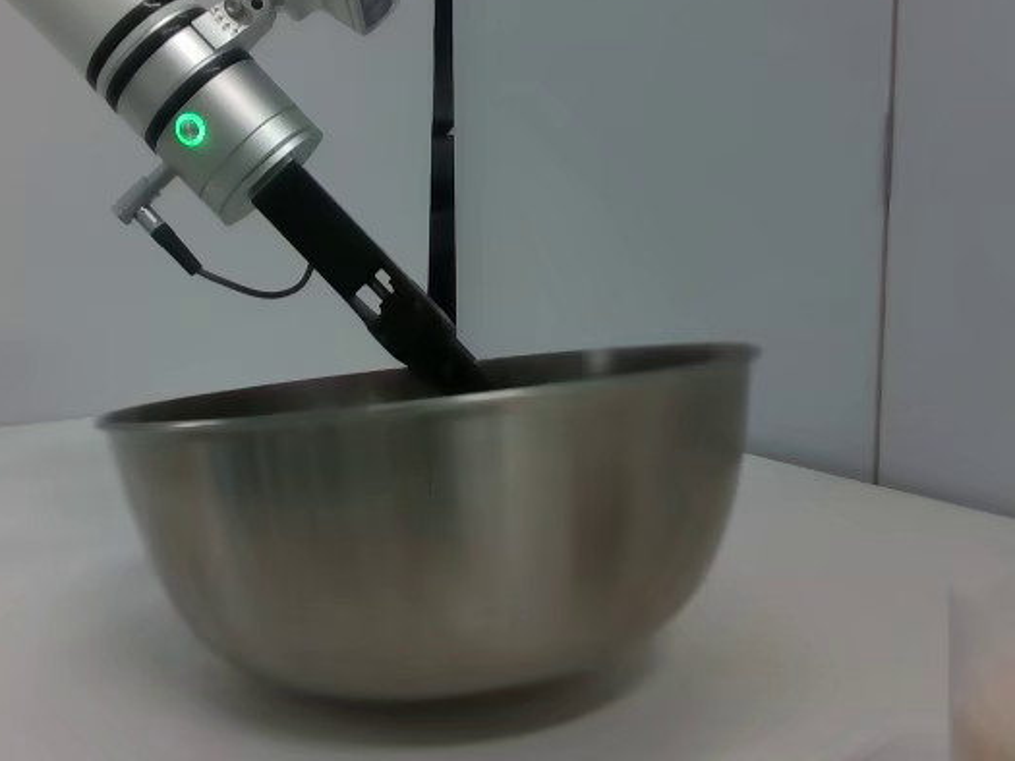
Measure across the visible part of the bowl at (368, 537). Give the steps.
Physical span ≈ 17.3 cm
Opposite edges: (152, 562), (731, 500)
Apparent span = sqrt((731 - 152)^2 + (562 - 500)^2) = 582 px
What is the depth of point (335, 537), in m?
0.305
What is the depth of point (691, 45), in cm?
75.1
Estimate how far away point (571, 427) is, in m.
0.303
